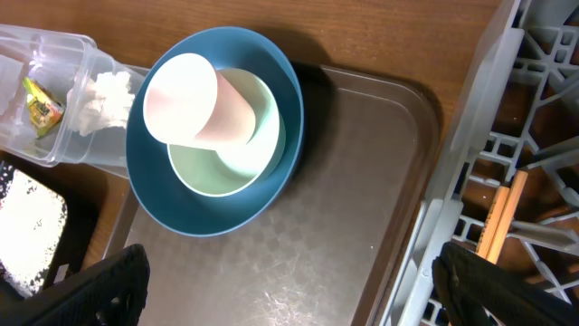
Q: Does moving the pink cup to the image centre require decreasing its x-coordinate?
A: no
Q: Which way should the pink cup slide to reach the nearer side edge of the photo, right or left?
A: left
